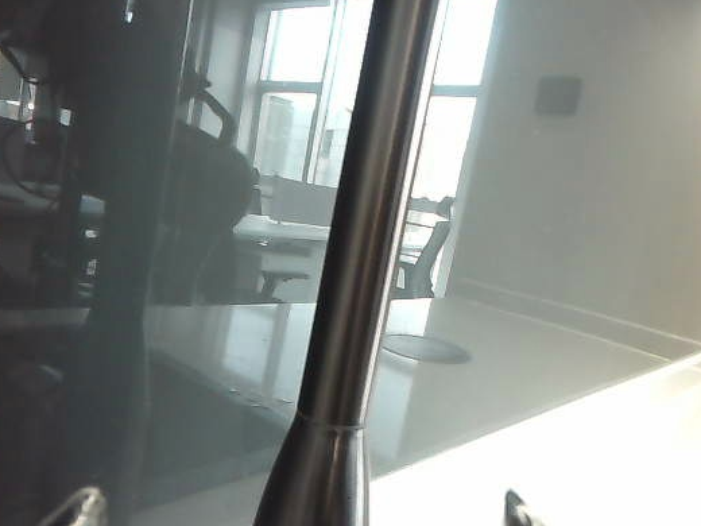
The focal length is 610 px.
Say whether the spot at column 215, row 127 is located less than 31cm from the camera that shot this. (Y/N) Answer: Y
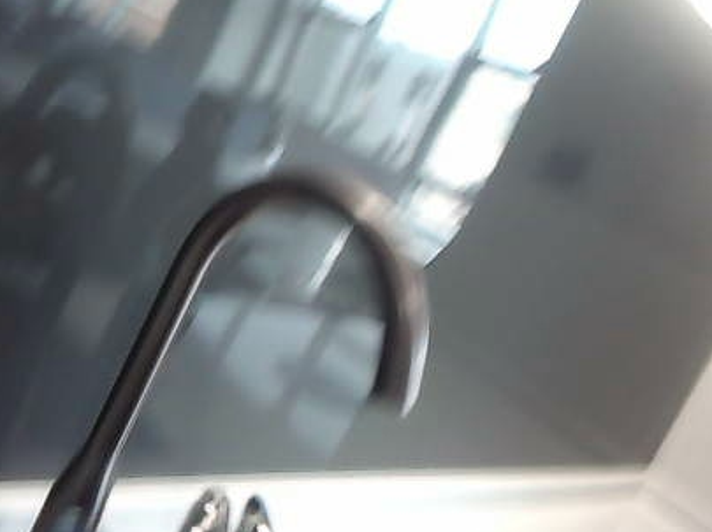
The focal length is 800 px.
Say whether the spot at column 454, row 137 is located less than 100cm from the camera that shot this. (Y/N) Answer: Y
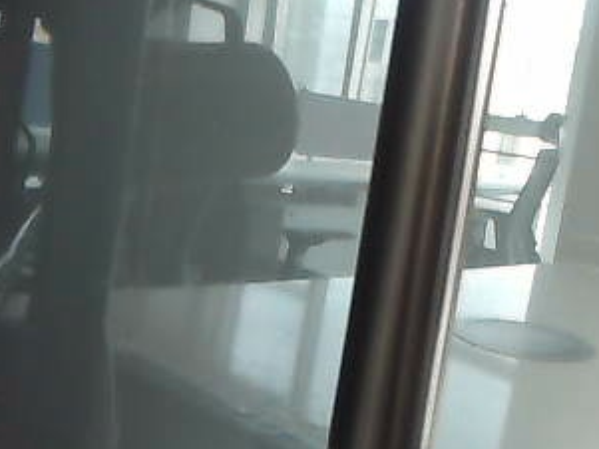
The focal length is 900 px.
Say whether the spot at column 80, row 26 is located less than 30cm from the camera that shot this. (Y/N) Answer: Y
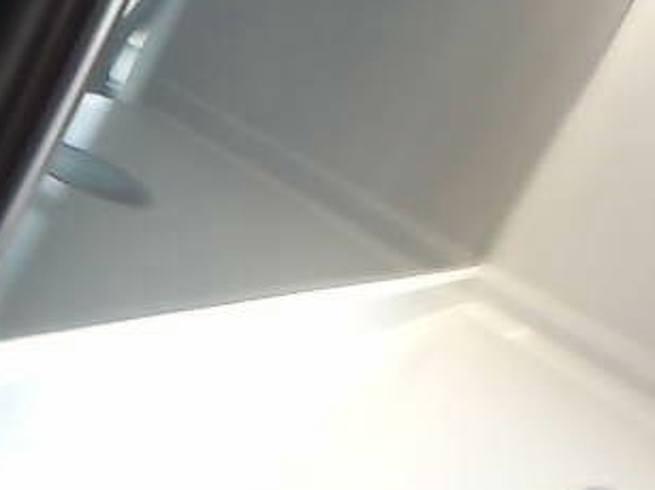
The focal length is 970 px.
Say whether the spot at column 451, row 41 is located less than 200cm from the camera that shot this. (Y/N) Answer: Y
